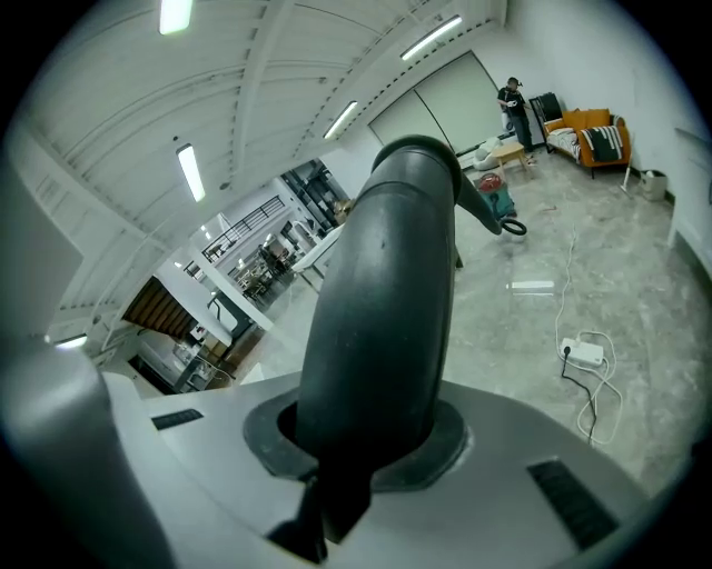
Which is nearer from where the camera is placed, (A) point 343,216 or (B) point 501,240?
(B) point 501,240

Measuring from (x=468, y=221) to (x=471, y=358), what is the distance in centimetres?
167.5

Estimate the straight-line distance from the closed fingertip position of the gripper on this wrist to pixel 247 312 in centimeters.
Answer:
373.7

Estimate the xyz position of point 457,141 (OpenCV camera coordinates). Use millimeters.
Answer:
(2439, -3482, 3010)

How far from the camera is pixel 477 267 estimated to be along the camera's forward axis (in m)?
1.220

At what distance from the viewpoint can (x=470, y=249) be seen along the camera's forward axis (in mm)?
1425

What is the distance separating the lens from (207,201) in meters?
2.358

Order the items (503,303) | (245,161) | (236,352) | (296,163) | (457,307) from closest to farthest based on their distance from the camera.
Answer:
(503,303), (457,307), (245,161), (236,352), (296,163)

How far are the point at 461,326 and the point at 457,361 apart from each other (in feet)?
0.818

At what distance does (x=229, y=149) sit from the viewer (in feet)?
5.814

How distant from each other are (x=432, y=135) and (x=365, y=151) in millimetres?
2063

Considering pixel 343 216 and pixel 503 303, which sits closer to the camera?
pixel 503 303

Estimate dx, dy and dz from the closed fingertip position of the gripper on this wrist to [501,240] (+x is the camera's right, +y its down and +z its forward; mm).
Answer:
(1295, -451, 1117)

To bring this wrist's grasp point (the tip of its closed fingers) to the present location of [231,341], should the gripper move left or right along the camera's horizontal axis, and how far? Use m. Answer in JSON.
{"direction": "left", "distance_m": 2.732}

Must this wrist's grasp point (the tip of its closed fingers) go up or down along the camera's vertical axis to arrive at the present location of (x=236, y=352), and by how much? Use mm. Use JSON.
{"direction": "down", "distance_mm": 1425}

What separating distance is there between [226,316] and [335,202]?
5572 millimetres

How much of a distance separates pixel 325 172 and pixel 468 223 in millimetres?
6383

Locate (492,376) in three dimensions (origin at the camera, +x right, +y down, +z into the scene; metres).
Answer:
(0.702, 0.475, 0.679)

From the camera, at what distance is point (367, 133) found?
3938mm

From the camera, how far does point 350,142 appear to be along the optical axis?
4.404 m

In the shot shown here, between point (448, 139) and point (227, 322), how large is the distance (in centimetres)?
675.7

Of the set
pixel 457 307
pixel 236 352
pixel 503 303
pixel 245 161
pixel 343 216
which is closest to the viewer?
pixel 503 303

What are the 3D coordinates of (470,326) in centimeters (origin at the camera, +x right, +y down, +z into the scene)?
(73.0, 26.7, 96.4)

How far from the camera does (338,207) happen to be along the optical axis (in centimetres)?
617.7

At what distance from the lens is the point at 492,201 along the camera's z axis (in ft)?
4.324

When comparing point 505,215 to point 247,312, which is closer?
point 505,215

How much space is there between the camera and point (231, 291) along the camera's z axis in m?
2.908
